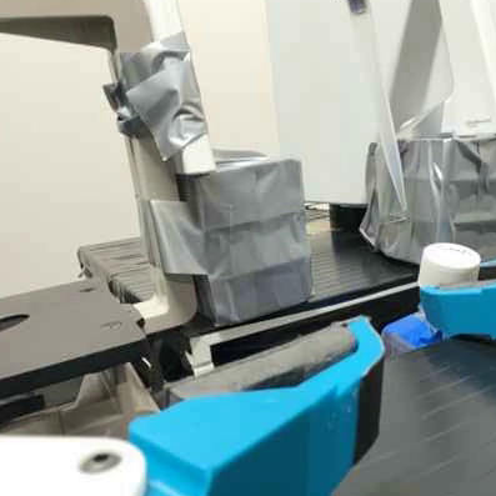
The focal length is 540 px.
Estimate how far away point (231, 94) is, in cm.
112.3
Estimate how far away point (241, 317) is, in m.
0.396
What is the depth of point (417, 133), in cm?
52.8
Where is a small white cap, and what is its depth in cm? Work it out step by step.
Position in the image: (447, 262)
Endpoints: (421, 264), (480, 264)
Apparent size = 480 - 421 = 59 px
Physical size ≈ 3.6 cm
Distance from the camera = focal length · physical size / apparent size = 540 · 3.6 / 59 = 32.9 cm
